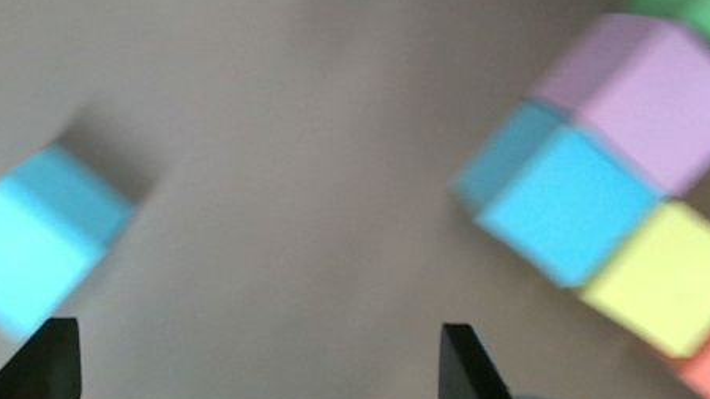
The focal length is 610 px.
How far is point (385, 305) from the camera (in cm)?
35.9
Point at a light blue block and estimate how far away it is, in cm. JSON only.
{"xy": [37, 231], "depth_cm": 28.7}
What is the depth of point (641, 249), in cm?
28.7
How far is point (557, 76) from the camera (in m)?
0.326
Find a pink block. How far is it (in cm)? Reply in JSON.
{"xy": [639, 81], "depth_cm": 27.3}
